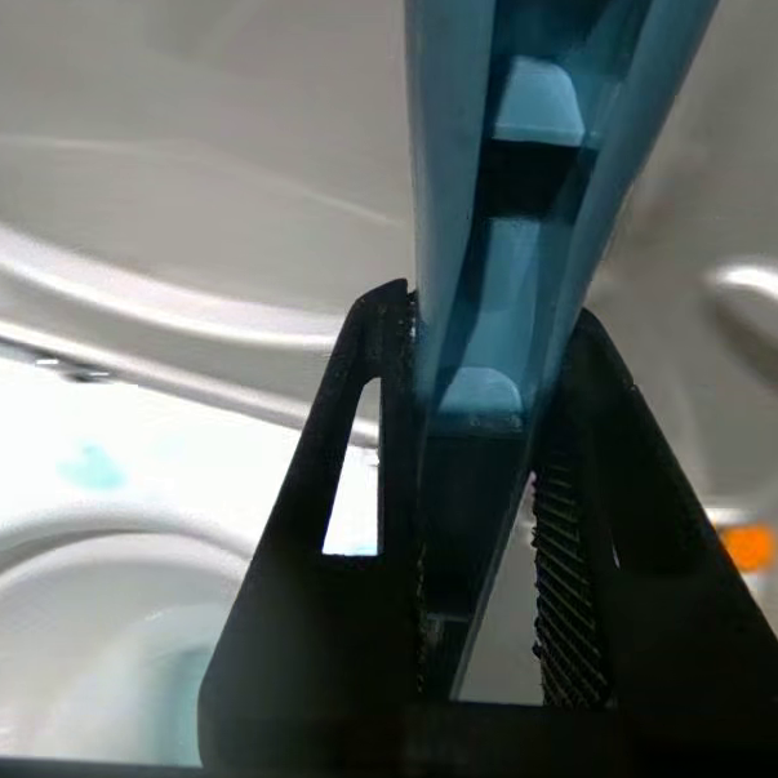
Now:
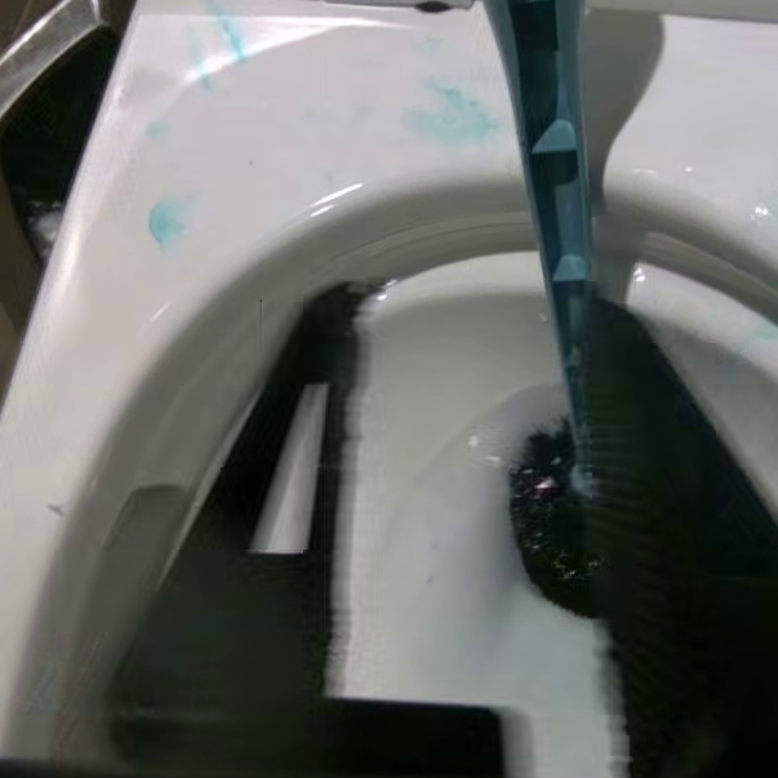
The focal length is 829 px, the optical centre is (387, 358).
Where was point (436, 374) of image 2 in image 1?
[76, 620]
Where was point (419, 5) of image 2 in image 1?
[69, 374]
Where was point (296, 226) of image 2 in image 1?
out of view
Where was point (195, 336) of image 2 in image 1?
out of view
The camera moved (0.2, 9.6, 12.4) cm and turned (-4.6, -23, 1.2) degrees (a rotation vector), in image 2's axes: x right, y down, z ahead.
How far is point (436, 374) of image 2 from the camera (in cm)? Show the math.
In image 1: (76, 620)
Lens distortion: small
Without the rotation = (76, 620) rotated by (4.6, 23, -1.2) degrees = (429, 537)
Shift in y = 537 - 374 = 163 px
Pixels from centre = 537 - 358 = 179 px
Depth = (focal length × move down - pixels from centre × move ahead) / shift = (829 × 9.6 - 179 × 12.4) / 163 = (7958.4 - 2219.6) / 163 = 5738.8 / 163 = 35.2 cm
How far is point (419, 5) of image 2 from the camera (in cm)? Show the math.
In image 1: (69, 374)
Lens distortion: small
Without the rotation = (69, 374) rotated by (4.6, 23, -1.2) degrees = (416, 310)
Shift in y = 310 - 5 = 305 px
Pixels from centre = 310 - 358 = -48 px
Depth = (focal length × move down - pixels from centre × move ahead) / shift = (829 × 9.6 - (-48) × 12.4) / 305 = (7958.4 - (-595.2)) / 305 = 8553.6 / 305 = 28.0 cm
